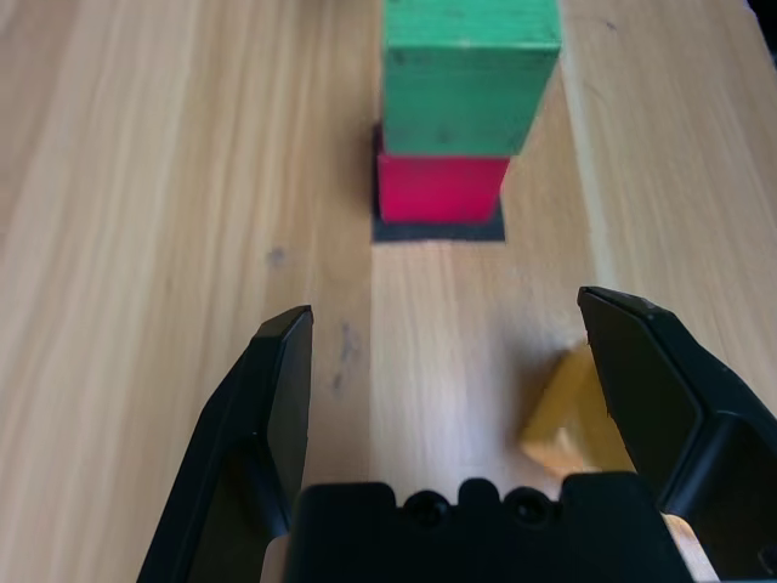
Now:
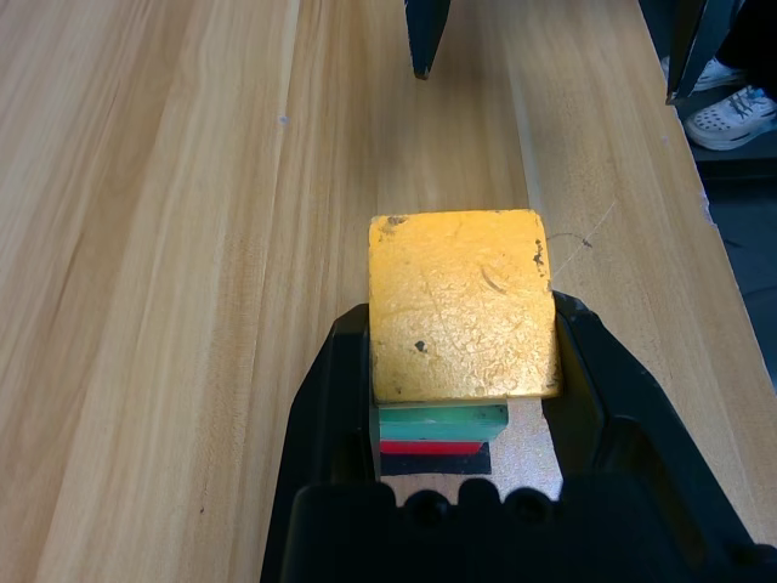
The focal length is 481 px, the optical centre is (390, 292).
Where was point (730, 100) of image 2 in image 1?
hidden
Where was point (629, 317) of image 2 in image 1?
[657, 95]
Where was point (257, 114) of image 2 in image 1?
out of view
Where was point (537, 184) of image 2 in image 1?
out of view
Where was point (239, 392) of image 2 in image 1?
[215, 163]
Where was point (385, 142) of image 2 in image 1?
out of view
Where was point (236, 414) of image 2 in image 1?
[211, 184]
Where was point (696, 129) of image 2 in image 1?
hidden
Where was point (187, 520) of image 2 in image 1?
[154, 290]
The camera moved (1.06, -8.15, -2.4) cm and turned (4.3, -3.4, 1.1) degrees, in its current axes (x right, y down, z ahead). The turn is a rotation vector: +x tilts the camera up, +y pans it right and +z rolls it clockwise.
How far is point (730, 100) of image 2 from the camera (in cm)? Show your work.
In image 1: hidden, so can't triangulate
Depth by eye ~ 105.0 cm
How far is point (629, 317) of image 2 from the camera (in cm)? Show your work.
In image 1: (657, 95)
Lens distortion: small
Corrected for the turn = (657, 95) rotated by (-4.3, 3.4, -1.1) degrees = (684, 125)
Disparity in y = 125 - 317 = -192 px
Pixels from centre = 125 - 292 = -167 px
Depth = (focal length * move down - pixels from centre * move ahead) / disparity = (481 * (-8.15) - (-167) * (-2.4)) / (-192) = (-3920.15 - 400.8) / (-192) = -4320.95 / (-192) = 22.5 cm
